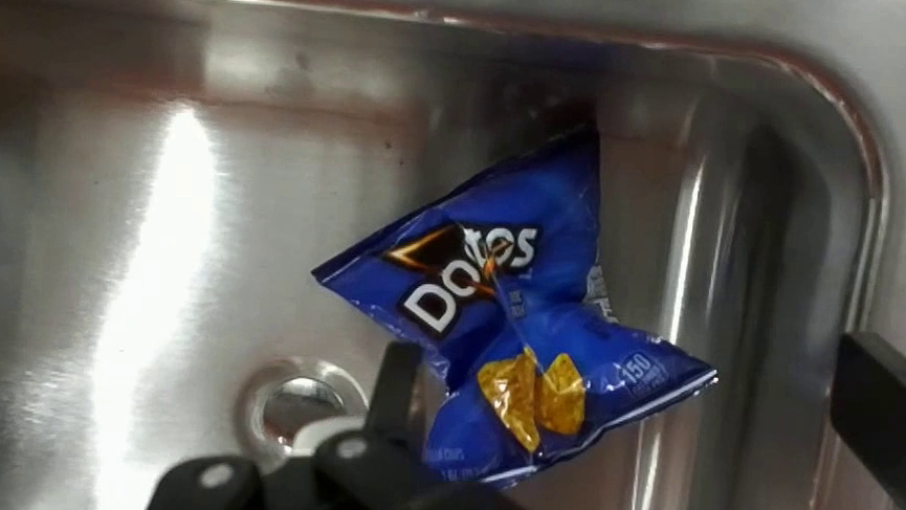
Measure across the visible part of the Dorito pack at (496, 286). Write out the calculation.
True size ≈ 11.8 cm
Edges: (449, 194), (581, 452)
Size in pixels = √((581 − 449)² + (452 − 194)²) = 290 px
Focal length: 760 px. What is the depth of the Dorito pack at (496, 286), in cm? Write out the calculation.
Depth = focal length × true size ÷ size in pixels = 760 × 11.8 ÷ 290 = 30.9 cm
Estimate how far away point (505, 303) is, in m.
0.304
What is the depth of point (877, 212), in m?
0.243
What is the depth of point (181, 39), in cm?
34.3
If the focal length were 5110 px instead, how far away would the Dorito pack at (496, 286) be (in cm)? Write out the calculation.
Depth = focal length × true size ÷ size in pixels = 5110 × 11.8 ÷ 290 = 207.9 cm
